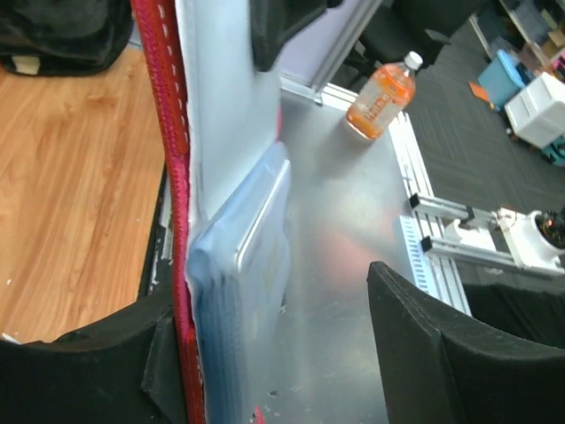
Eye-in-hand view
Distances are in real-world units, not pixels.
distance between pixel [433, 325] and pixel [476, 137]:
357.4 centimeters
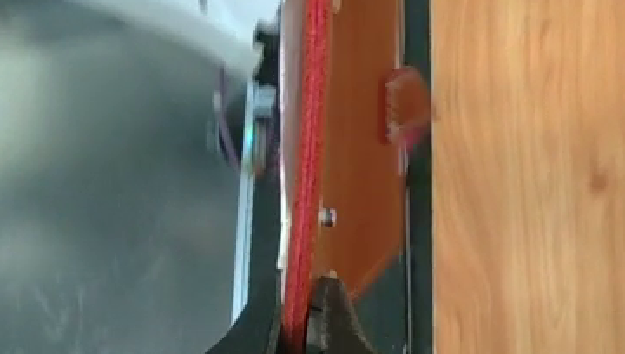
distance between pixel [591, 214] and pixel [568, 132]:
6.3 centimeters
